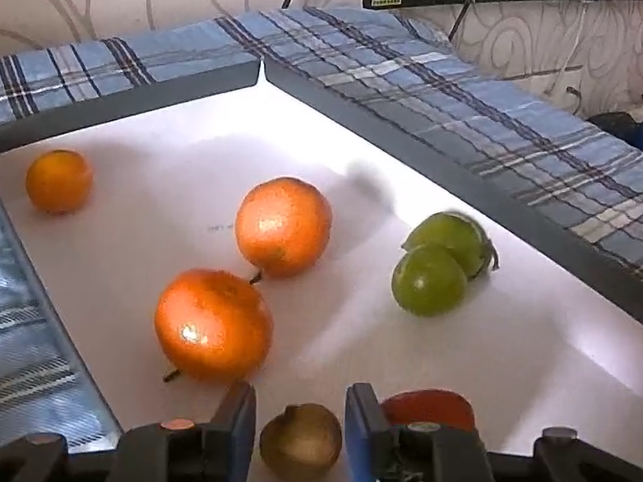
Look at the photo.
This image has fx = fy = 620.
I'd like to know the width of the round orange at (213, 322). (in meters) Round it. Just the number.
0.04
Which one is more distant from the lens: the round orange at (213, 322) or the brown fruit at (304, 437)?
round orange
